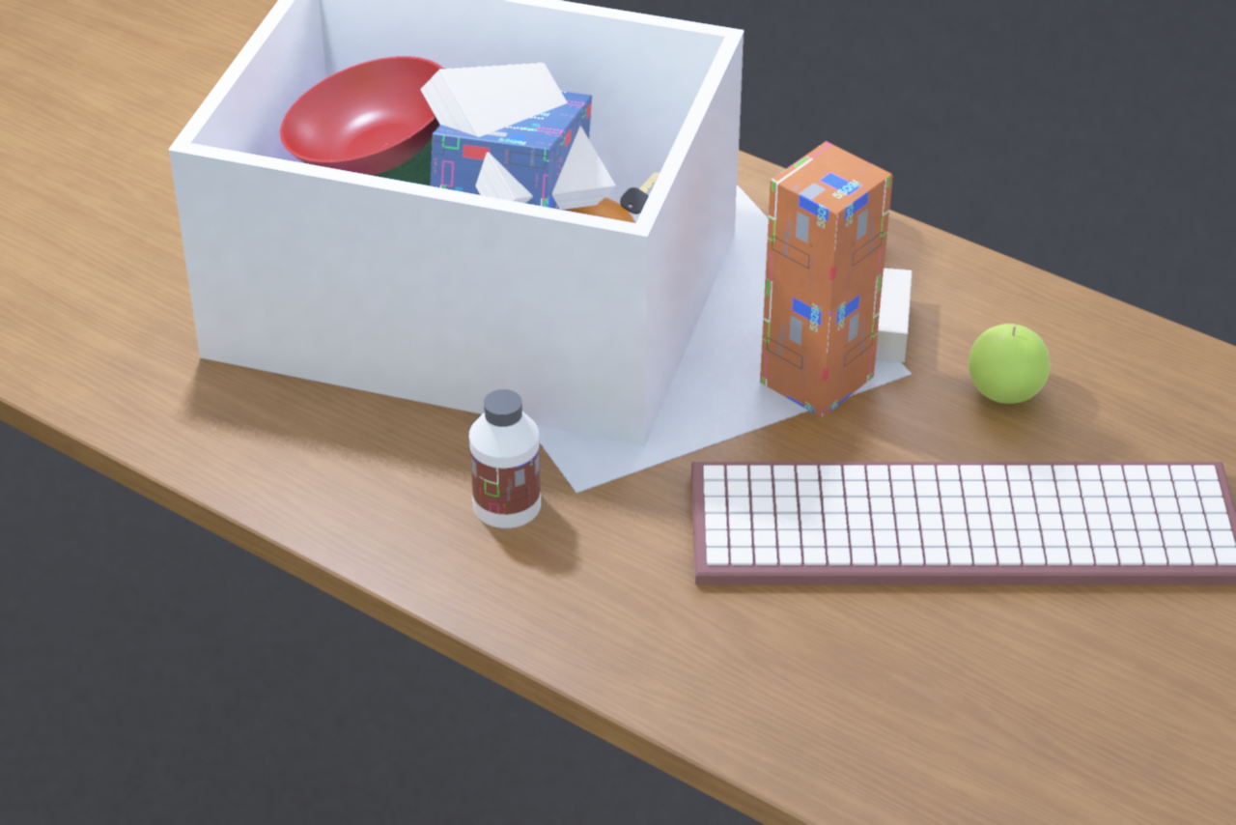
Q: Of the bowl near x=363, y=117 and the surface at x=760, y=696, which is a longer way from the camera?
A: bowl near x=363, y=117
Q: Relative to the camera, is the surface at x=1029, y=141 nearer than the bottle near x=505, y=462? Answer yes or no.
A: no
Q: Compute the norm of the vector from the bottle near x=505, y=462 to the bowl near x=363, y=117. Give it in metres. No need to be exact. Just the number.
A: 0.4
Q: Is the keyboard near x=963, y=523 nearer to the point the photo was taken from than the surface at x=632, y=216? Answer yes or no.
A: yes
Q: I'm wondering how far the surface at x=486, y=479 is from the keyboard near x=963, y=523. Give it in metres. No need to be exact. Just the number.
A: 0.4
